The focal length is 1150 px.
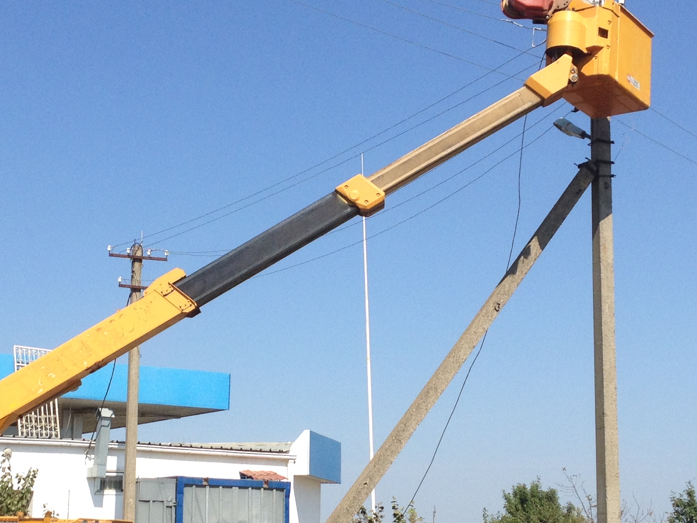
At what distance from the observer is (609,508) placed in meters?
14.4

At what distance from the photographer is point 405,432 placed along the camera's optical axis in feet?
46.6

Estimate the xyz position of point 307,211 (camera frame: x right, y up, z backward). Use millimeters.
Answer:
(-469, 568, -13340)

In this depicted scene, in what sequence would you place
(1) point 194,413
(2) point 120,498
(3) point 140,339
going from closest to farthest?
1. (3) point 140,339
2. (2) point 120,498
3. (1) point 194,413

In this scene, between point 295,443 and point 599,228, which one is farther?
point 295,443

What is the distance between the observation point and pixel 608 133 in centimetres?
1582

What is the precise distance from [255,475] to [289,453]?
1.58m

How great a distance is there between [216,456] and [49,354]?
1833cm

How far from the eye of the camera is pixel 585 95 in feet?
51.1

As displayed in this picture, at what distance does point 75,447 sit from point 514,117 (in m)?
16.9

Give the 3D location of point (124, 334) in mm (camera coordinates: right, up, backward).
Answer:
(-2425, -797, -12399)

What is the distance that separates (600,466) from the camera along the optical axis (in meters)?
14.8

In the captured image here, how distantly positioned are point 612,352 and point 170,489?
49.8ft

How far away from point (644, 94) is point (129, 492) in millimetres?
13517

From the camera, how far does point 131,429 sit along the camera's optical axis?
2356 cm

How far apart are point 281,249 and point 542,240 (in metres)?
3.99

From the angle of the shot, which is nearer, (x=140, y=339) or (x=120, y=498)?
(x=140, y=339)

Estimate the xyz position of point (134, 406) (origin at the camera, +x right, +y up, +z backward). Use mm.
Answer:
(-4536, -3092, -24182)

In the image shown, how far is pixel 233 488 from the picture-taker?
2846cm

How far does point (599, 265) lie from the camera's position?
50.5 ft

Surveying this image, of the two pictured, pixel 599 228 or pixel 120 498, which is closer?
pixel 599 228

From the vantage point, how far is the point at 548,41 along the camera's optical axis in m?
15.4

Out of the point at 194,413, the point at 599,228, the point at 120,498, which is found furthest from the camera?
the point at 194,413
